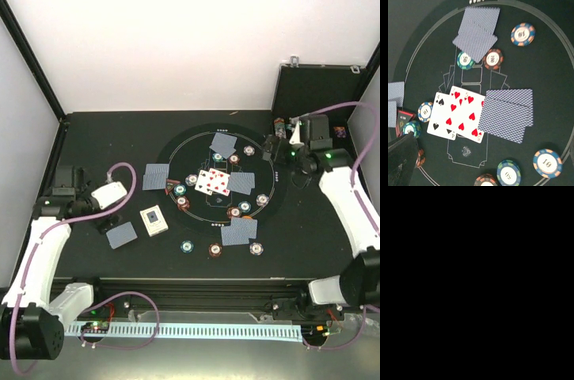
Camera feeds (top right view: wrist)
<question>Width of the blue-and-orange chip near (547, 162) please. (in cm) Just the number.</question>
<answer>4.1</answer>
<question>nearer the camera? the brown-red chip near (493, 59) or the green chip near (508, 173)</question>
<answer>green chip</answer>
